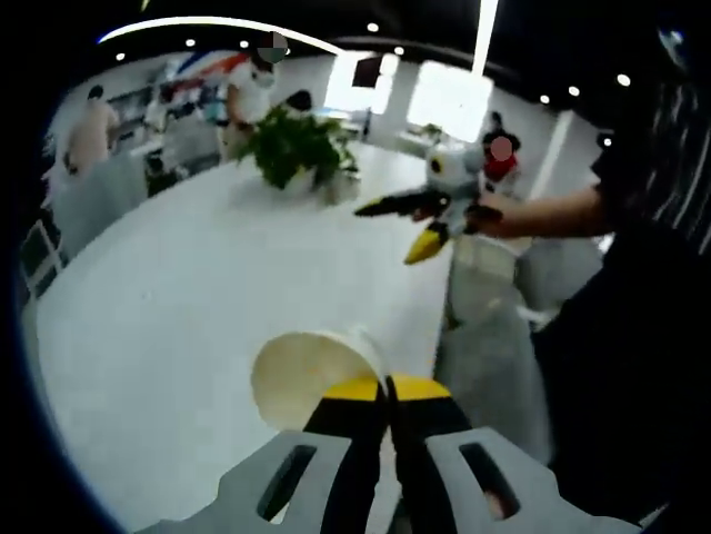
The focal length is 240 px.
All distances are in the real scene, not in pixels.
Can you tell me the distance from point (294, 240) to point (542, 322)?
39.49 inches

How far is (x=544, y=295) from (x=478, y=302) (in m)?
0.398

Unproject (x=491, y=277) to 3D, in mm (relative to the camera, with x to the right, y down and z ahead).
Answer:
(650, 21, 1282)

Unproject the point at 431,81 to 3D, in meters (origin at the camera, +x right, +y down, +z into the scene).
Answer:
(1.009, -3.802, 3.465)

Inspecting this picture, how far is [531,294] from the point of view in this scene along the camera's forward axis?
1.097 meters

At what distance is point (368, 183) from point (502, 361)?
93.5cm

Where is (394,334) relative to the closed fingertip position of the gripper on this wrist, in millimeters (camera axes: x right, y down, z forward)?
(29, 62, 309)

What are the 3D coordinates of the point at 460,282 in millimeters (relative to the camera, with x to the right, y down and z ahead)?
(415, 42, 1182)

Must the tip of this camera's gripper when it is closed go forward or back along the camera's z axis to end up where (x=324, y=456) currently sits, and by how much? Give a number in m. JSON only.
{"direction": "back", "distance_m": 0.074}

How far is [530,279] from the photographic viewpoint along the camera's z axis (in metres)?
1.131

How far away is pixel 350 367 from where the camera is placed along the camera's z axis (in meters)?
0.097

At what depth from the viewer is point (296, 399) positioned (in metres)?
0.100

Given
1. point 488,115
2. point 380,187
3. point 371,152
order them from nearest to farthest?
1. point 380,187
2. point 371,152
3. point 488,115

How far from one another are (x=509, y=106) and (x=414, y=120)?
204.0 cm

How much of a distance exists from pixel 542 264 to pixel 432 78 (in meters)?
4.458

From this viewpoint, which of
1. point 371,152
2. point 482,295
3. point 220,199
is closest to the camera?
point 220,199

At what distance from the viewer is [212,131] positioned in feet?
5.420

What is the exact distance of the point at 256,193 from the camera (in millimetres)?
755

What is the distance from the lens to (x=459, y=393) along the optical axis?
1.093 feet

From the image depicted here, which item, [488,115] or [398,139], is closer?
[398,139]

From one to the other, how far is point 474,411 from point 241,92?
1749 mm

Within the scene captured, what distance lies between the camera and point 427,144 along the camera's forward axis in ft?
8.822

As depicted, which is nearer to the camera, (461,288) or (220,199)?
(220,199)

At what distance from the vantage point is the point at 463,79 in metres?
3.280

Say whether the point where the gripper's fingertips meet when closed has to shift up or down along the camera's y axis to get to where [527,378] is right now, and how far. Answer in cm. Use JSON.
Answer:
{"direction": "down", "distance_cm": 9.0}

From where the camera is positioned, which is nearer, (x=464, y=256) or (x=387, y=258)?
(x=387, y=258)

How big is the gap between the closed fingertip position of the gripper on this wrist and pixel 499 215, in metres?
0.263
